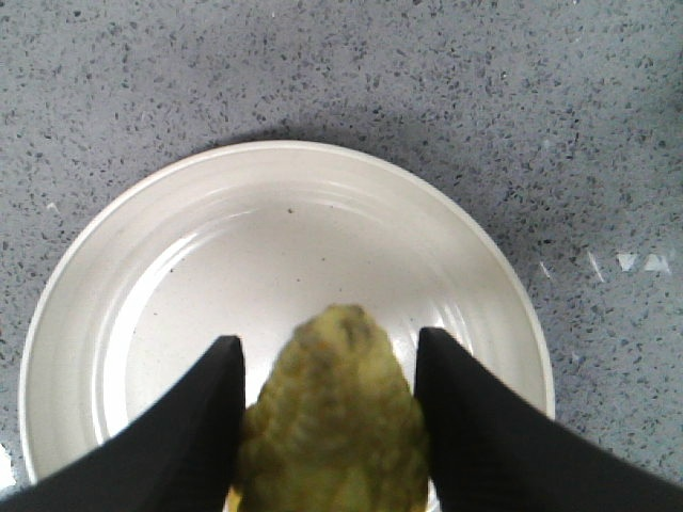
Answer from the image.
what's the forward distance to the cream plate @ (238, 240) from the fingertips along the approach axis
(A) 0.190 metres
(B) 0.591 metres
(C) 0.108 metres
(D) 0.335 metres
(C) 0.108 metres
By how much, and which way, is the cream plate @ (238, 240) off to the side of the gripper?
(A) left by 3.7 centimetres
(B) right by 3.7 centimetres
(A) left by 3.7 centimetres
